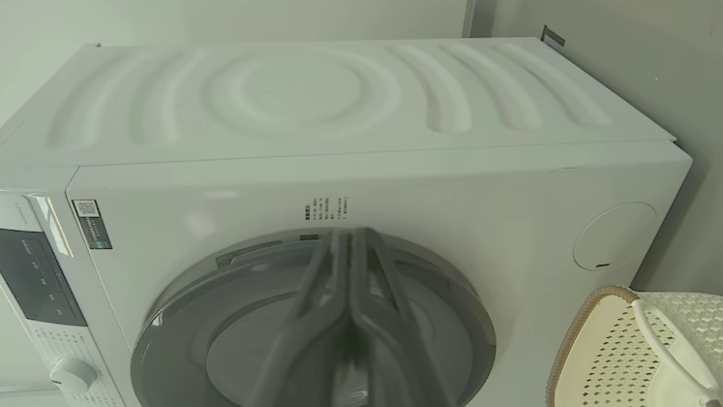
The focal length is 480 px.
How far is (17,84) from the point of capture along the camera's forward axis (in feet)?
2.864

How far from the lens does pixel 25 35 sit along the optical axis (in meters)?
0.834

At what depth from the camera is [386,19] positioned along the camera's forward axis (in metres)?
0.954

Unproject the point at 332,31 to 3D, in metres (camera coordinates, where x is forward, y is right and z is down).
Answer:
(0.955, -0.060, -0.348)

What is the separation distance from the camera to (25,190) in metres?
0.376

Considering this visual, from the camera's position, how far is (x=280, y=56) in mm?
596

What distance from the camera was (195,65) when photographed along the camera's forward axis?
1.881 ft

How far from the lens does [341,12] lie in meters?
0.932

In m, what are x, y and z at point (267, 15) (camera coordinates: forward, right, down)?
(0.904, -0.182, -0.361)

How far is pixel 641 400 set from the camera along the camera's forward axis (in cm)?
63.4

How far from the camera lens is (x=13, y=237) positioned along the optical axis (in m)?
0.398
